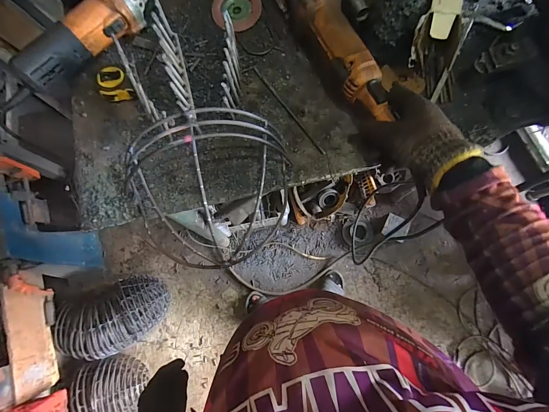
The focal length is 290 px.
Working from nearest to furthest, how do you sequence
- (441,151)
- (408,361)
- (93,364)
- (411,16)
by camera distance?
(408,361), (441,151), (411,16), (93,364)

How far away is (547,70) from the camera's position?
0.422 meters

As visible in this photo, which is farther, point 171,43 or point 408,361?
point 171,43

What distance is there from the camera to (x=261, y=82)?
497 mm

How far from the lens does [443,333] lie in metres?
1.216

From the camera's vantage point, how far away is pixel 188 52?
50.7cm

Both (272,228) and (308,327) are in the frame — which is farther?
(272,228)

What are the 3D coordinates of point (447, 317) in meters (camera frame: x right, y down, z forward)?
(0.731, 0.472, 1.220)

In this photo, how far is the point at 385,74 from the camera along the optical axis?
0.495m

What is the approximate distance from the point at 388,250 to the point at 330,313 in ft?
3.539

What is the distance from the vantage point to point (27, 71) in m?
0.435

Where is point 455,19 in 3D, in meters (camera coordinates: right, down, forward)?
(0.247, -0.254, 0.394)

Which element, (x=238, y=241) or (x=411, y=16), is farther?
(x=238, y=241)

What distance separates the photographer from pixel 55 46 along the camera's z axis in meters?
0.441

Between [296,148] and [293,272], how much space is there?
0.904 metres

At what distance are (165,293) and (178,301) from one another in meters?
0.090

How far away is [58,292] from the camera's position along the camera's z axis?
4.105 feet

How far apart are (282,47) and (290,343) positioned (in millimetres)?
474

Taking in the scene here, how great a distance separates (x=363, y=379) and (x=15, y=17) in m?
1.258

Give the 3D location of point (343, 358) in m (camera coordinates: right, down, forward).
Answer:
(0.063, 0.140, 0.264)

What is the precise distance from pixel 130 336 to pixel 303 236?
81.0 centimetres

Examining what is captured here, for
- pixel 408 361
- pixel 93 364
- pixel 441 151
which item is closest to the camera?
pixel 408 361

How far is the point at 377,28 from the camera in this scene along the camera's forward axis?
443mm
